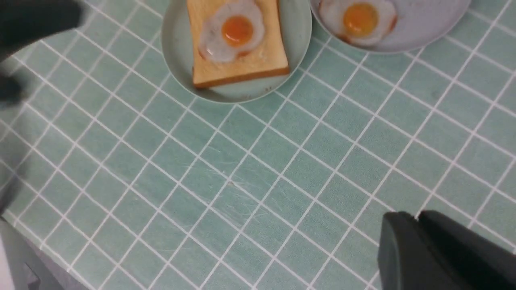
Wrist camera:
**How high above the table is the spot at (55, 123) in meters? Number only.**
0.000

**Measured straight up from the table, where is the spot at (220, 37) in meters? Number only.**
0.026

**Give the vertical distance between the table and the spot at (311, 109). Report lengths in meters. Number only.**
0.000

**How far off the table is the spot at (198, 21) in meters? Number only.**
0.025

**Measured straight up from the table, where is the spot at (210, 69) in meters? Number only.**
0.022

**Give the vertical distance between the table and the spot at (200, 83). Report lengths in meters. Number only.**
0.020

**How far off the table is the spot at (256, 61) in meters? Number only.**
0.023

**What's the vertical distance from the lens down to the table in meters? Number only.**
0.422

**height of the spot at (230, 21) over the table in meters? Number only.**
0.029

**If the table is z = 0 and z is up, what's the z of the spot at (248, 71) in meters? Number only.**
0.023

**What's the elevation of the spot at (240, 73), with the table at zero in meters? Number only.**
0.022

